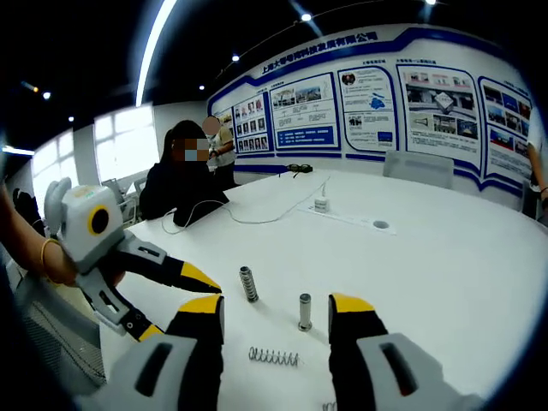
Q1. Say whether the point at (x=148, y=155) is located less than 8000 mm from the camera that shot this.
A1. yes

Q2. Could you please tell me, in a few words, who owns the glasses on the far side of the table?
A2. I can't tell from the photo.

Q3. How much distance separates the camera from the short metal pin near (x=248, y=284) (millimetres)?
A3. about 219 mm

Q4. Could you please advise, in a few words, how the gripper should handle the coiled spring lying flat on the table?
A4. Pinch it gently across its middle.

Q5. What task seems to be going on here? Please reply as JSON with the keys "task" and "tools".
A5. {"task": "handling or assembling small springs and metal pins on a table", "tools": "two grippers with yellow-tipped fingers"}

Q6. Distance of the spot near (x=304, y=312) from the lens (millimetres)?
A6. about 165 mm

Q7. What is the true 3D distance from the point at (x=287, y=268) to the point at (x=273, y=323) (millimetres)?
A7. about 110 mm

